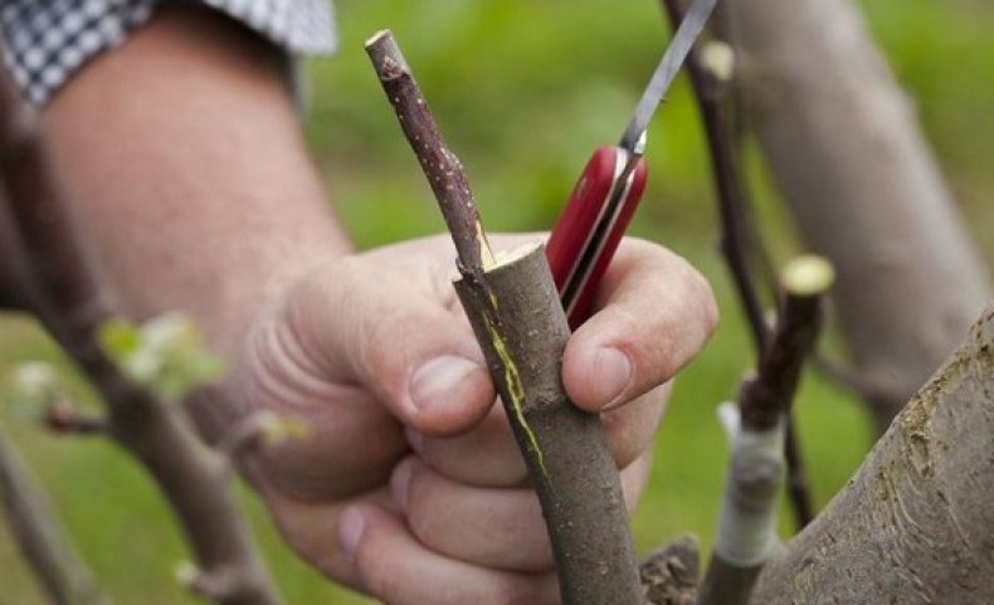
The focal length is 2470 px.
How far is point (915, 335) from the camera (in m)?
1.176
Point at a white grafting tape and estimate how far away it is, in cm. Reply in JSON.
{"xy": [759, 510], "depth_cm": 78.7}
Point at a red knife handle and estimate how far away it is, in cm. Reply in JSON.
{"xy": [593, 227], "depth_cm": 74.6}
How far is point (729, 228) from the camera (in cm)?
99.1
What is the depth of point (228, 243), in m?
1.148
